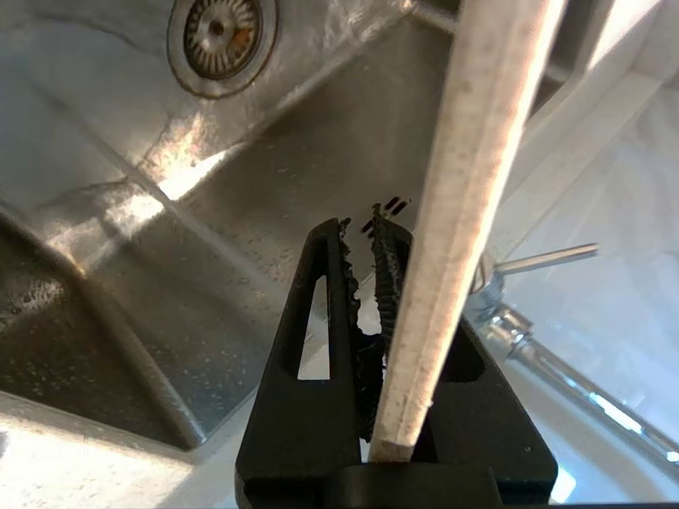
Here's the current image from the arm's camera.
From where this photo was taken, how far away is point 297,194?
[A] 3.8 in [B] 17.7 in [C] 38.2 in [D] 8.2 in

B

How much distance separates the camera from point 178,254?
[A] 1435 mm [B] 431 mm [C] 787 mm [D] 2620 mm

B

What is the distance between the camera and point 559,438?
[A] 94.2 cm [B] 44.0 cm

B

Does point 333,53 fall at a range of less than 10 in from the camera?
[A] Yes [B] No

B

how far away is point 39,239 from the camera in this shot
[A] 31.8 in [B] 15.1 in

B

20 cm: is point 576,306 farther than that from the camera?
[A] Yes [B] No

A

